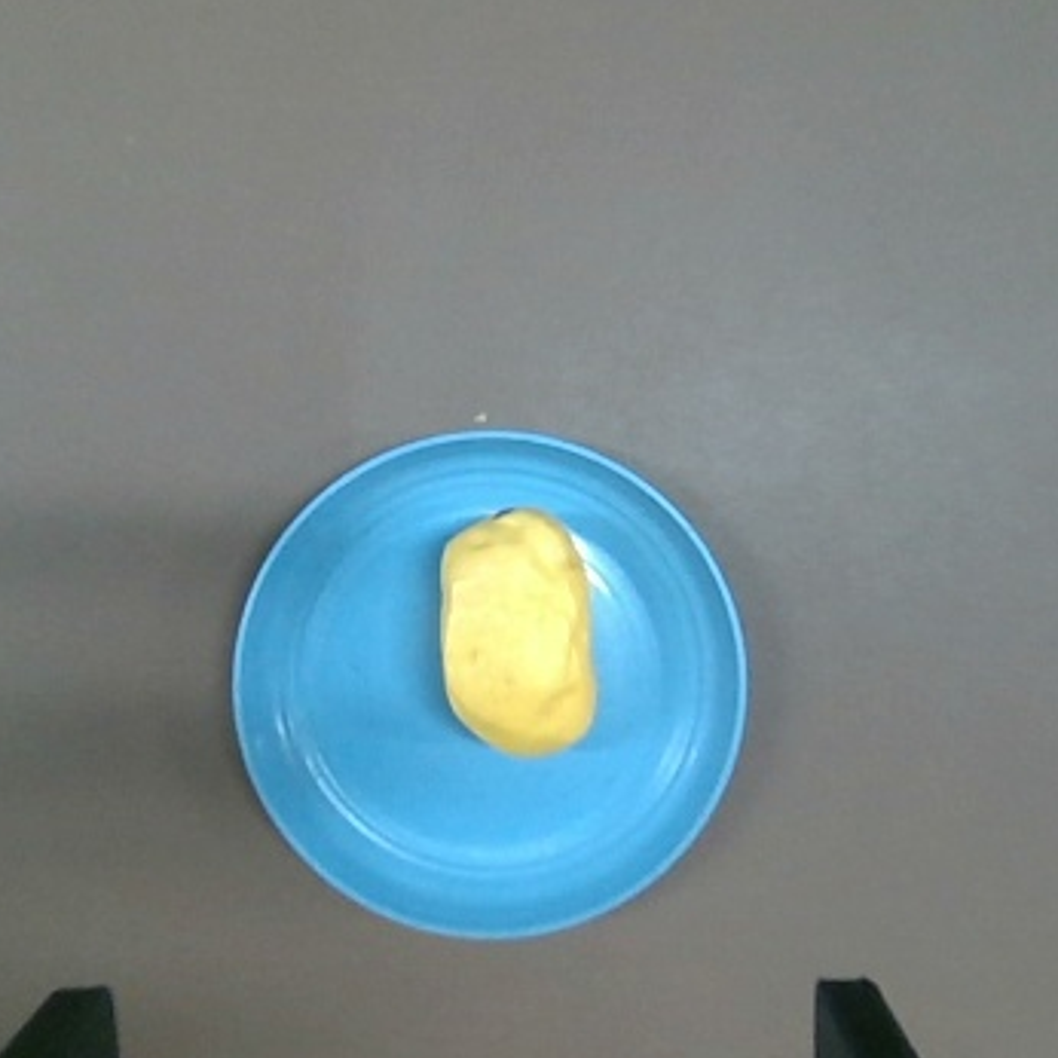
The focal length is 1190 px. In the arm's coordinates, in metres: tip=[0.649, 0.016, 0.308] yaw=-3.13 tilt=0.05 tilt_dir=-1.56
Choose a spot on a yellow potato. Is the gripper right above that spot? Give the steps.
Yellow potato: at (521, 683)
Going straight down, the gripper lands at: (509, 689)
Gap right in the image: about 0.004 m
Gap up in the image: about 0.002 m
Image right, in the arm's axes = (cos(yaw), sin(yaw)) = (cos(-3.13), sin(-3.13)) = (-1.000, -0.012)
Image up, in the arm's axes = (-sin(yaw), cos(yaw)) = (0.012, -1.000)
Move = gap right * image right + gap up * image up = 0.004 * (-1.000, -0.012) + 0.002 * (0.012, -1.000) = (-0.004, -0.002) m
Target = tip + move = (0.649, 0.016) + (-0.004, -0.002) = (0.645, 0.014) m
Distance to move = sqrt((-0.004)^2 + (-0.002)^2) = 0.004 m
Lined up (within 0.02 m)? 0.004 < 0.02, so yes
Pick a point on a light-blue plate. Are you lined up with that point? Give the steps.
Light-blue plate: at (454, 836)
Going straight down, the gripper lands at: (509, 689)
Gap right in the image: about -0.024 m
Gap up in the image: about -0.065 m
Image right, in the arm's axes = (cos(yaw), sin(yaw)) = (cos(-3.13), sin(-3.13)) = (-1.000, -0.012)
Image up, in the arm's axes = (-sin(yaw), cos(yaw)) = (0.012, -1.000)
Move = gap right * image right + gap up * image up = -0.024 * (-1.000, -0.012) + (-0.065) * (0.012, -1.000) = (0.023, 0.065) m
Target = tip + move = (0.649, 0.016) + (0.023, 0.065) = (0.672, 0.081) m
Distance to move = sqrt(0.023^2 + 0.065^2) = 0.069 m
Lined up (within 0.02 m)? 0.069 >= 0.02, so no
